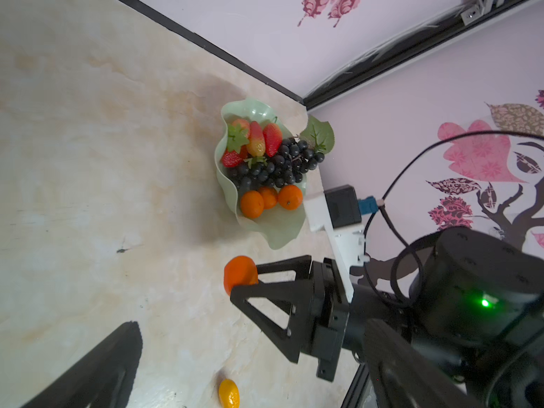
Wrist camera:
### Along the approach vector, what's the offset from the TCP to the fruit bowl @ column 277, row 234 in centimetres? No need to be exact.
26

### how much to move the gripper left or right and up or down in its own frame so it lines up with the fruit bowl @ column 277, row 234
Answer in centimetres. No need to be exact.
right: 5; down: 13

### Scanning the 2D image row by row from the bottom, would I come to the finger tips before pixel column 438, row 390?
no

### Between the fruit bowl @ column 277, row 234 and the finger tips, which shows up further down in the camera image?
the finger tips

